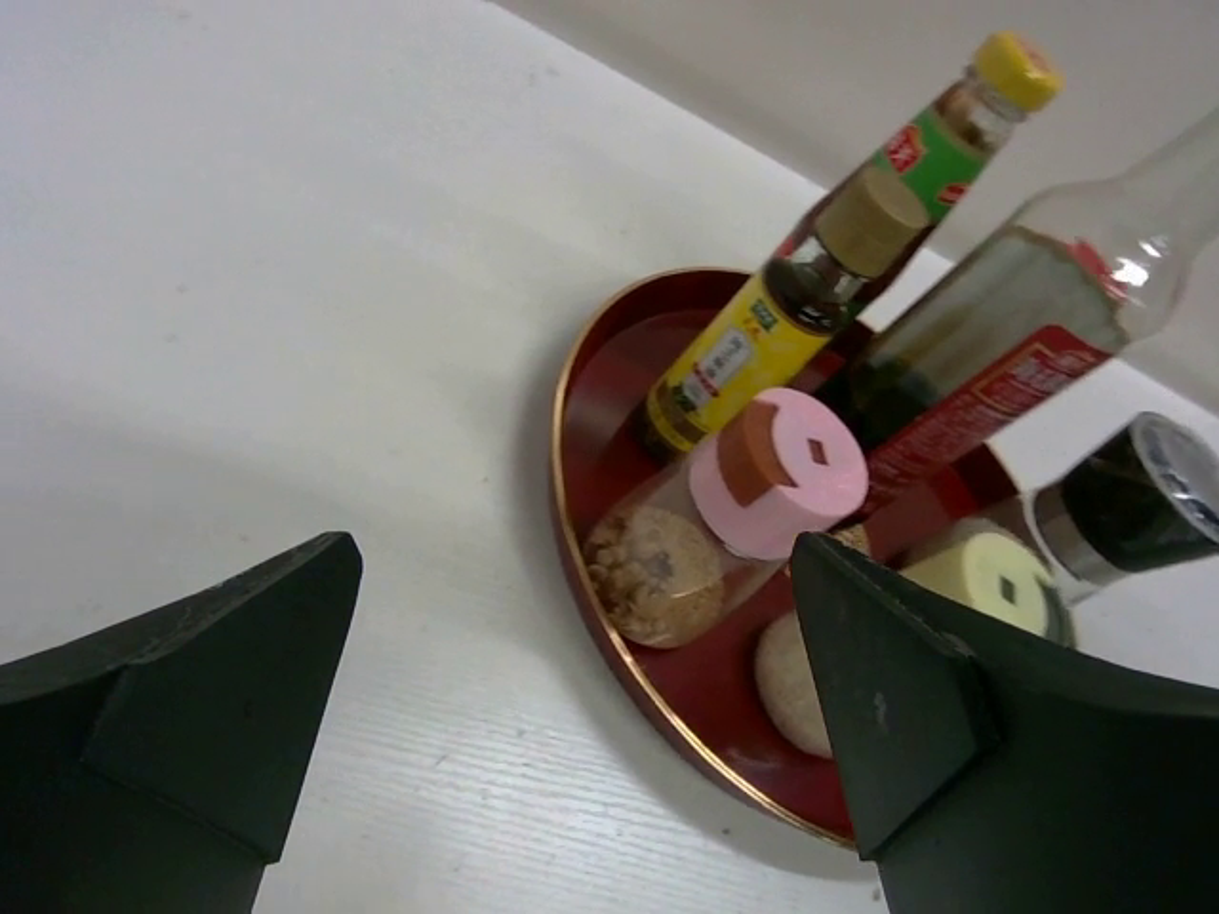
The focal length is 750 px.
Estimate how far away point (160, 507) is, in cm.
24.6
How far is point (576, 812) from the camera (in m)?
0.255
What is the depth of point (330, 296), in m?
0.320
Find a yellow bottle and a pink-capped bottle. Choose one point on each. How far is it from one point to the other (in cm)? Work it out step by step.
Yellow bottle: at (793, 303), depth ~ 27.1 cm
Pink-capped bottle: at (688, 547), depth ~ 25.2 cm
Difference across the image ~ 9.6 cm
Depth difference = 27.1 - 25.2 = 1.9 cm
Straight-line distance = sqrt(difference across the image**2 + depth difference**2) = sqrt(9.6**2 + 1.9**2) = 9.8 cm
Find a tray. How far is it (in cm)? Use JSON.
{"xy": [692, 690], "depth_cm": 29.5}
